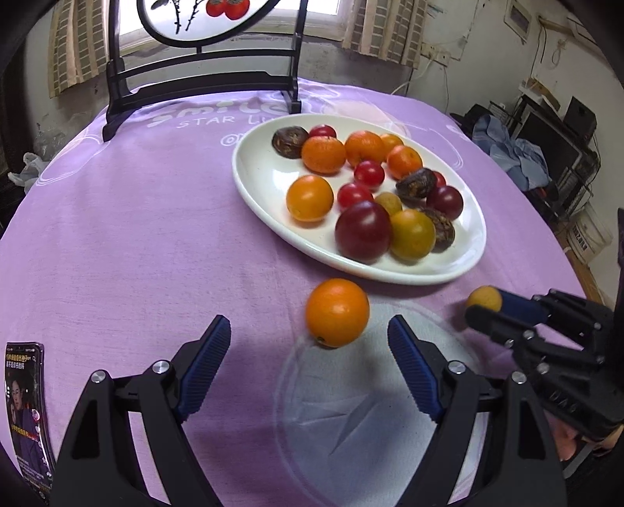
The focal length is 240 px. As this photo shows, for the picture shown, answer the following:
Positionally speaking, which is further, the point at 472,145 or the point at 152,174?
the point at 472,145

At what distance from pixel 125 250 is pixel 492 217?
1.360 ft

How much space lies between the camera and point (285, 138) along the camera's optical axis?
22.8 centimetres

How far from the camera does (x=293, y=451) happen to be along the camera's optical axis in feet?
0.323

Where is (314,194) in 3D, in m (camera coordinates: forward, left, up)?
(0.164, -0.004, 0.044)

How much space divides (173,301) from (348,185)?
159mm

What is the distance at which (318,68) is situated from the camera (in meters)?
0.808

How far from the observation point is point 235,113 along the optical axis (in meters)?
0.308

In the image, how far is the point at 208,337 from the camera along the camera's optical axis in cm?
9.2

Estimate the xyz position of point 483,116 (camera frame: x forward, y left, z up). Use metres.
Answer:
(0.735, -0.804, 0.642)

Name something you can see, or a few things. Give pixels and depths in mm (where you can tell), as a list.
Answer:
- phone (27,409)
- orange fruit (337,312): 122 mm
- white plate (257,183)
- small yellow fruit (483,298): 132 mm

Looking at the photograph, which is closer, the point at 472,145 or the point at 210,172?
the point at 210,172

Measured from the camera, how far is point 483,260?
205 millimetres

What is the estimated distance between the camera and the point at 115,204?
0.586 ft

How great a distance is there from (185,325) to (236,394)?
0.174 ft

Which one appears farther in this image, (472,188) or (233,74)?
(233,74)

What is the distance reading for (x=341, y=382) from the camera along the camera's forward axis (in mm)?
127

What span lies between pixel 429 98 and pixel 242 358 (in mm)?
1374
